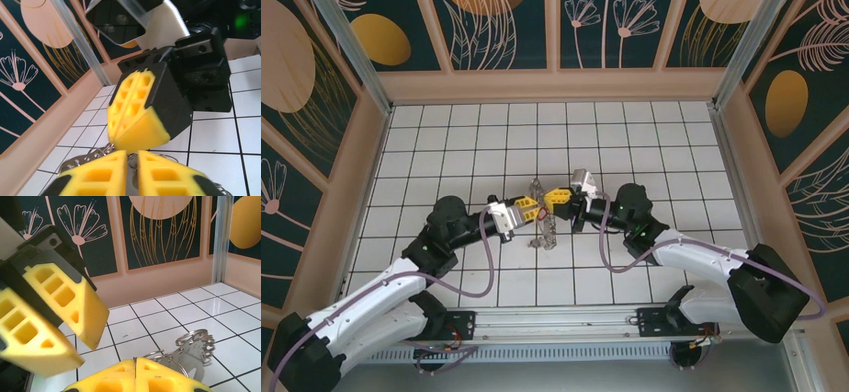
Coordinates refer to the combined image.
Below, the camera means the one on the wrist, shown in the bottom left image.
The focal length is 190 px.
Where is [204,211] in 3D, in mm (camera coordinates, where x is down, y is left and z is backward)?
(-313, -282, -711)

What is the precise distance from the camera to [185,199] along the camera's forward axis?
67.7 cm

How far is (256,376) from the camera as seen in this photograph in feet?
1.14

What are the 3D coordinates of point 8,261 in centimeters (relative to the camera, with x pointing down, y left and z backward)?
(-2.1, 8.1, -12.4)

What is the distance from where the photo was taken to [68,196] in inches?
22.49

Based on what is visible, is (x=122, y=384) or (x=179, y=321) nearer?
(x=122, y=384)

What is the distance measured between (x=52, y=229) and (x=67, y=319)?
0.293ft

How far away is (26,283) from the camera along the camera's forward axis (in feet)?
0.44

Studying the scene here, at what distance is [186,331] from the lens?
0.51 m

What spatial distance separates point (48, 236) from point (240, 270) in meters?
0.75

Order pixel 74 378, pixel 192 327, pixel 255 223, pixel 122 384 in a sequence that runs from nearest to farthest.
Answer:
pixel 122 384 → pixel 74 378 → pixel 192 327 → pixel 255 223

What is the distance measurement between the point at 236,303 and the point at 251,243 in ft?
0.73

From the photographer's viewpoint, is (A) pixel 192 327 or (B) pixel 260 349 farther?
(A) pixel 192 327

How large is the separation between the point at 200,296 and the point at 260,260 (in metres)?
0.23

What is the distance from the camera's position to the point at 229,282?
783 millimetres

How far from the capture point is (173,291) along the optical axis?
0.79m

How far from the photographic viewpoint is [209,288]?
0.73 metres
